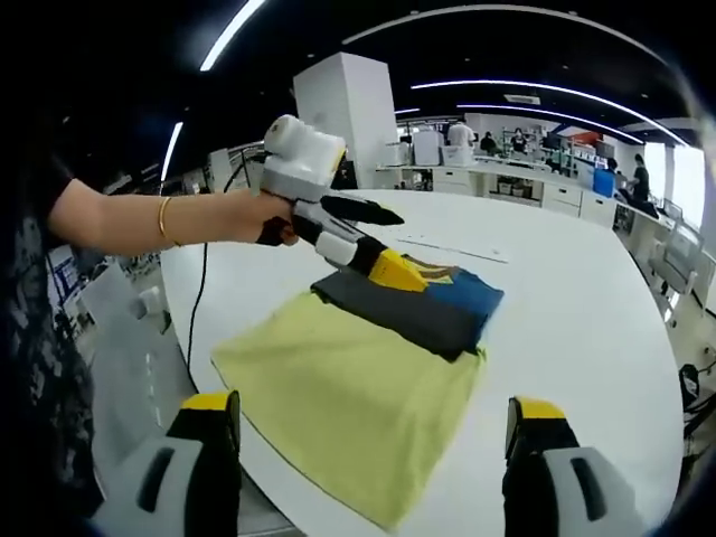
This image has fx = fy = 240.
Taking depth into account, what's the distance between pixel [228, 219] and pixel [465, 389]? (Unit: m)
0.313

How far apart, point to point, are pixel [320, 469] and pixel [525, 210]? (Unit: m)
1.011

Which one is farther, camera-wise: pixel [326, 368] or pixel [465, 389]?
pixel [326, 368]

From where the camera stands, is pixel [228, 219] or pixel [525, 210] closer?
pixel [228, 219]

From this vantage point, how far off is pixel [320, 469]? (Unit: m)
0.182

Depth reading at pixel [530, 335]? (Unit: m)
0.286

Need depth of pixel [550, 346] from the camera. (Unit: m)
0.259

